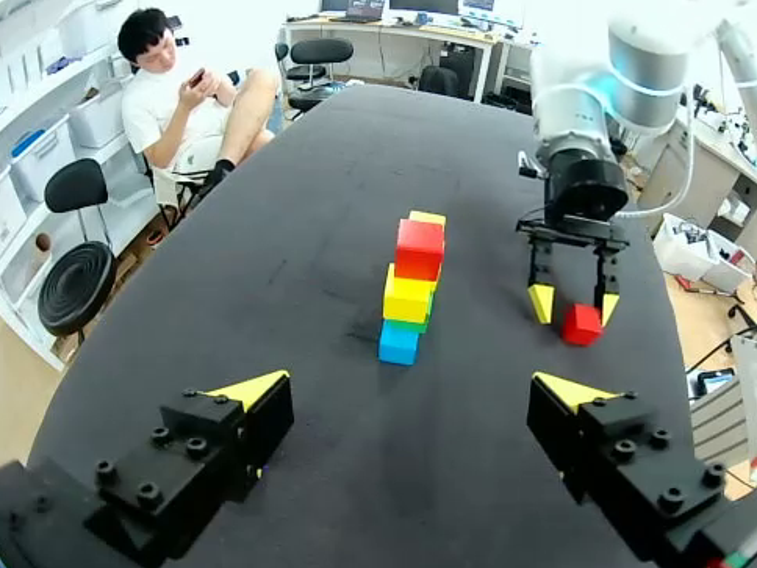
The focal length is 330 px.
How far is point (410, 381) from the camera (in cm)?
27.0
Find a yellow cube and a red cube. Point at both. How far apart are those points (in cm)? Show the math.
Yellow cube: at (405, 296), depth ≈ 22.1 cm
Red cube: at (419, 238), depth ≈ 21.7 cm
Offset in the image plane ≈ 4.0 cm
Depth offset = 22.1 - 21.7 = 0.4 cm
Total distance = sqrt(offset in the image plane^2 + depth offset^2) = sqrt(4.0^2 + 0.4^2) = 4.0 cm
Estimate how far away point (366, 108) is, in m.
0.655
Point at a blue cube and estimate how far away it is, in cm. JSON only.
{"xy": [399, 343], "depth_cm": 26.0}
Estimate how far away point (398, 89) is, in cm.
76.1
